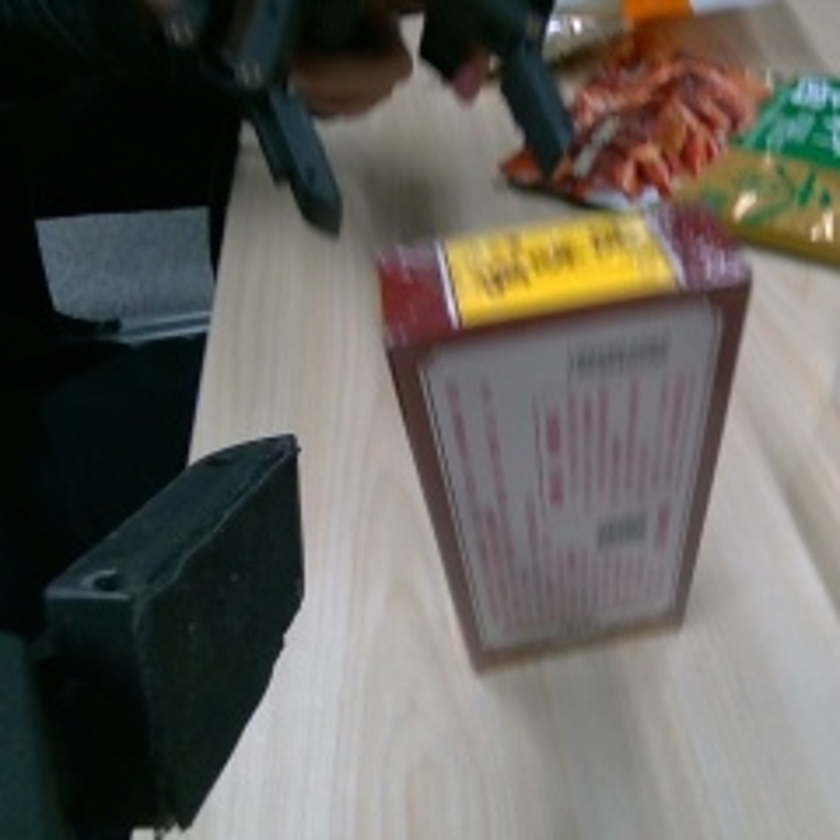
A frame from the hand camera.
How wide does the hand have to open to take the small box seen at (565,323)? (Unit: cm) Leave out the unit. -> 5.6
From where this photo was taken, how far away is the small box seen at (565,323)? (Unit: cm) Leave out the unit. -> 11.9
